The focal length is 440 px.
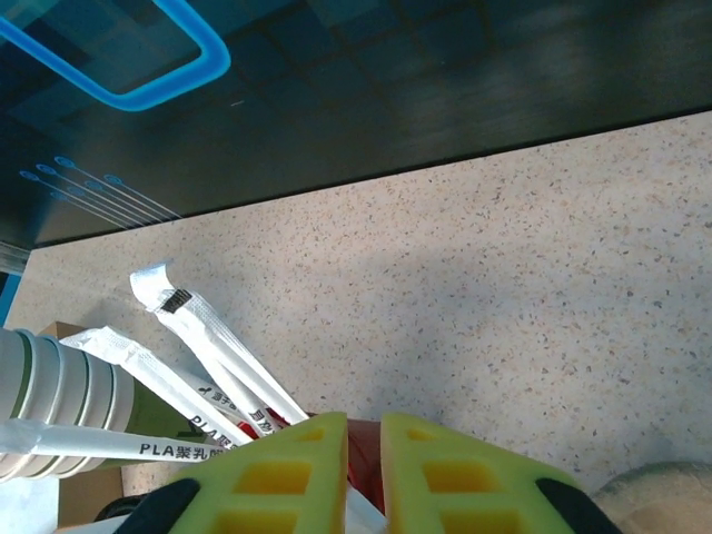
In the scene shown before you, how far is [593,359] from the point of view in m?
0.246

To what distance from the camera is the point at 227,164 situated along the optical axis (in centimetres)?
38.6

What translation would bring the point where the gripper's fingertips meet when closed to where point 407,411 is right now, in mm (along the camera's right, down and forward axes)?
(32, 59, 199)

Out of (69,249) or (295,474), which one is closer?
(295,474)

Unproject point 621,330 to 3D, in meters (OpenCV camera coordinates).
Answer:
(0.149, 0.034, 0.244)

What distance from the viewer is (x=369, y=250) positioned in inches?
13.84

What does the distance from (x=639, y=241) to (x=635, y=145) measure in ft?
0.217

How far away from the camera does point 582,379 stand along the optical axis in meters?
0.246

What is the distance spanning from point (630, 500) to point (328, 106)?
0.886 feet

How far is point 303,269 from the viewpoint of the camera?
0.382 meters

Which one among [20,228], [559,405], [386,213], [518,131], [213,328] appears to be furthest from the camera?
[20,228]

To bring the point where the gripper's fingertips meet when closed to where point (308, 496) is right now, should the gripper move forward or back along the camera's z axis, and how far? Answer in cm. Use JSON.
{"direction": "back", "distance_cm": 3.4}

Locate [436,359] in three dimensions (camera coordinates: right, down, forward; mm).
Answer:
(53, 60, 293)

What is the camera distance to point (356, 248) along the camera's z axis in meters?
0.359

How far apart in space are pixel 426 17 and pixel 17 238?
0.726 metres

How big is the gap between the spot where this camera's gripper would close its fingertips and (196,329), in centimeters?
6.8

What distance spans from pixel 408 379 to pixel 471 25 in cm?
21.7

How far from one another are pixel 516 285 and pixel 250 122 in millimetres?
224

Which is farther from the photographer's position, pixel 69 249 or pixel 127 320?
pixel 69 249

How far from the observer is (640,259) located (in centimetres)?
25.1

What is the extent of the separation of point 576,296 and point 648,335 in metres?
0.042

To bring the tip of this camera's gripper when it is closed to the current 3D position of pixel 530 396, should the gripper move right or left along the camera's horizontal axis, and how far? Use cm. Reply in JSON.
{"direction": "right", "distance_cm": 10.1}

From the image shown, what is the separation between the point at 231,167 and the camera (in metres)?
0.391

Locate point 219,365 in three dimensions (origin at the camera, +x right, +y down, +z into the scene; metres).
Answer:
(-0.047, 0.032, 0.147)

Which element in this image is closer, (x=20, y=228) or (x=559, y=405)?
(x=559, y=405)

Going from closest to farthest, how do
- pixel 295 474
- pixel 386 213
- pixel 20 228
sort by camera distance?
pixel 295 474, pixel 386 213, pixel 20 228

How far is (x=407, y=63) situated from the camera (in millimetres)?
255
